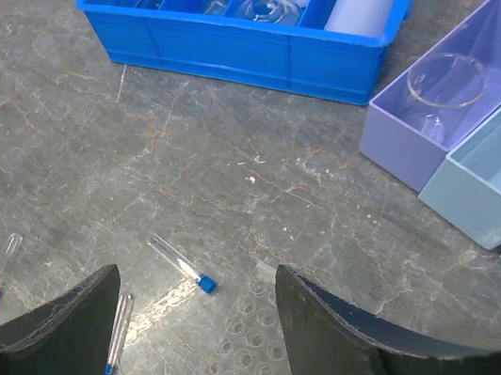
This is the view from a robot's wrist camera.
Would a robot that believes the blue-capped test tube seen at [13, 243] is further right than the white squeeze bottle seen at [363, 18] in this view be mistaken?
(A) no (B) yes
(B) yes
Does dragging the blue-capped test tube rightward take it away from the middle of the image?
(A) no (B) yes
(A) no
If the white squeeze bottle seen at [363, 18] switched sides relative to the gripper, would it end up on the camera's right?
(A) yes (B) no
(B) no
